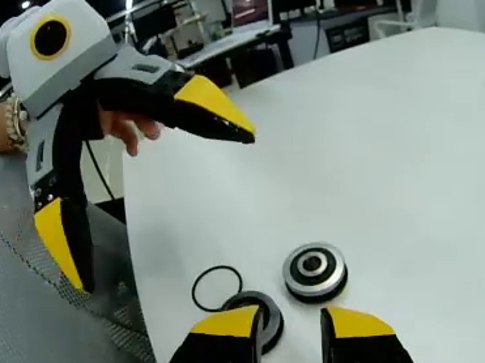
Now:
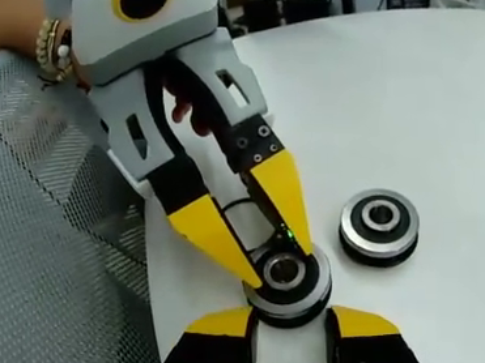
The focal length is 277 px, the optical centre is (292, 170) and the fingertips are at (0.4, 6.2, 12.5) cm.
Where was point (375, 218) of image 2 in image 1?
[309, 267]
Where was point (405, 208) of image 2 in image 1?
[332, 254]
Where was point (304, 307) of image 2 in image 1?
[264, 339]
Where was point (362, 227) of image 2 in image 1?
[300, 276]
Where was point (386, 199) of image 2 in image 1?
[316, 250]
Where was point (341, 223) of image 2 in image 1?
[284, 275]
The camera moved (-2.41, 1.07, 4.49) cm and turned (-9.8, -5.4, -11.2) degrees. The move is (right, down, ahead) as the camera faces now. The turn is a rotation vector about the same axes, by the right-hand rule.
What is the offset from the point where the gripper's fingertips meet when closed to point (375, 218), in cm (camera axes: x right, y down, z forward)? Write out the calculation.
Match in image 1: (309, 267)
Lens distortion: too large to triangulate
Depth by eye ≈ 13.7 cm
Right of the camera ≈ 4.3 cm
Down from the camera ≈ 2.5 cm
Offset = (right, down, depth) - fingertips = (4.3, 2.5, 13.7) - (0.4, 6.2, 12.5) = (3.9, -3.7, 1.2) cm
If I closed now, would that point be between the fingertips? no
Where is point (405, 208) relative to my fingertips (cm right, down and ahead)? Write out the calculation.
Match in image 1: (332, 254)
Lens distortion: too large to triangulate
Depth by eye ≈ 13.7 cm
Right of the camera ≈ 6.0 cm
Down from the camera ≈ 2.0 cm
Offset = (right, down, depth) - fingertips = (6.0, 2.0, 13.7) - (0.4, 6.2, 12.5) = (5.6, -4.2, 1.2) cm
If I closed now, would that point be between the fingertips? no
